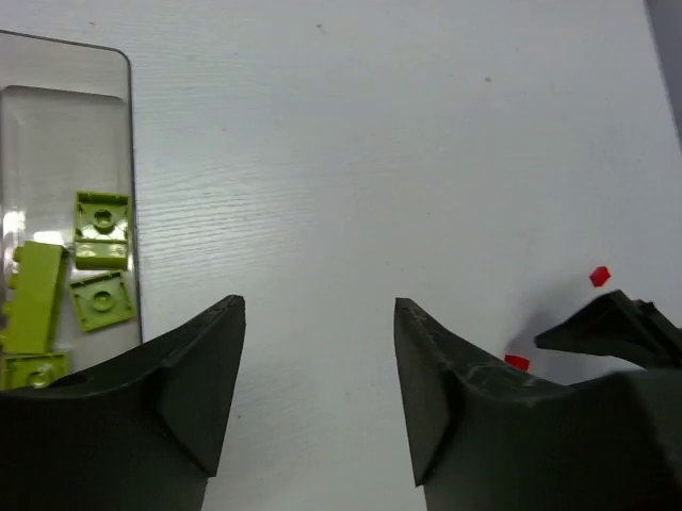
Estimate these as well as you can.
object length the small lime green brick at 102,213 ... 0.05 m.
the small lime green brick at 102,213 depth (from camera) ... 0.27 m.
